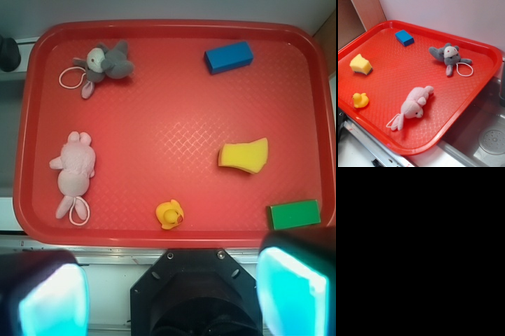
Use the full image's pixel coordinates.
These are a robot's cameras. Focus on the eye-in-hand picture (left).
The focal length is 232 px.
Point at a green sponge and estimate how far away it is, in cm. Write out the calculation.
Location: (294, 214)
Edges: (267, 218), (319, 211)
Size in pixels = sqrt((319 - 267)^2 + (218 - 211)^2) = 52 px
Real size: about 6.7 cm
Depth = focal length * real size / size in pixels = 232 * 6.7 / 52 = 29.9 cm
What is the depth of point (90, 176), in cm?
28.0
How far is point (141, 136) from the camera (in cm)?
29.5
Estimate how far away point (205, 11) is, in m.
0.289
